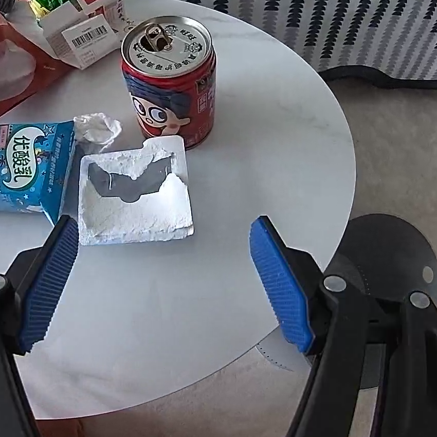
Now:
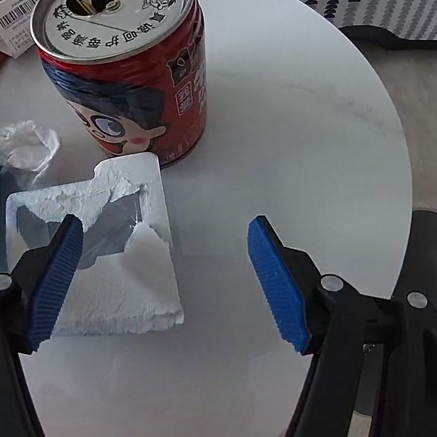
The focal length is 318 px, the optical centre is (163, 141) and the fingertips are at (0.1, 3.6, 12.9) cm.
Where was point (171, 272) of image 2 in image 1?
[187, 202]
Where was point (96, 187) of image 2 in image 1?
[144, 153]
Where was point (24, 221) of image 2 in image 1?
[93, 172]
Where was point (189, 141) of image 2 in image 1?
[202, 132]
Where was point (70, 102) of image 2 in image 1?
[136, 97]
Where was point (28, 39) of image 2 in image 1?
[93, 57]
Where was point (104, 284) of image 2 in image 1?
[144, 211]
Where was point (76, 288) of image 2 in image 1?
[126, 214]
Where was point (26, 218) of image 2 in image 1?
[95, 170]
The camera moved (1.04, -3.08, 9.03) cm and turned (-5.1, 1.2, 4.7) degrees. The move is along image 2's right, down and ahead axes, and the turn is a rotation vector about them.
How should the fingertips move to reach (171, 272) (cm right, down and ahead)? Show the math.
Match in image 1: (187, 202)
Lens distortion: small
Corrected for the turn = (187, 202) rotated by (5.1, -1.2, -4.7) degrees = (184, 171)
Disparity in y = 171 − 272 = -101 px
Pixels from centre = 171 − 141 = 30 px
Depth = (focal length × move down − pixels from centre × move ahead) ÷ disparity = (318 × (-3.08) − 30 × 9.03) ÷ (-101) = (-979.44 − 270.9) ÷ (-101) = -1250.34 ÷ (-101) = 12.4 cm
Right of the camera ≈ 0.3 cm
Down from the camera ≈ 5.4 cm
From the fingertips = (right, down, depth) − fingertips = (0.3, 5.4, 12.4) − (0.1, 3.6, 12.9) = (0.2, 1.8, -0.5) cm
Between the fingers? maybe
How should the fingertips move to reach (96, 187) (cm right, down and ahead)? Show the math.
Match in image 1: (144, 153)
Lens distortion: small
Corrected for the turn = (144, 153) rotated by (5.1, -1.2, -4.7) degrees = (137, 126)
Disparity in y = 126 − 187 = -61 px
Pixels from centre = 126 − 141 = -15 px
Depth = (focal length × move down − pixels from centre × move ahead) ÷ disparity = (318 × (-3.08) − (-15) × 9.03) ÷ (-61) = (-979.44 − (-135.45)) ÷ (-61) = -843.99 ÷ (-61) = 13.8 cm
Right of the camera = (x − centre x) × depth ÷ focal length = (96 − 163) × 13.8 ÷ 318 = -2.9 cm
Down from the camera = (y − centre y) × depth ÷ focal length = (187 − 141) × 13.8 ÷ 318 = 2.0 cm
From the fingertips = (right, down, depth) − fingertips = (-2.9, 2.0, 13.8) − (0.1, 3.6, 12.9) = (-3.0, -1.6, 0.9) cm
Between the fingers? maybe
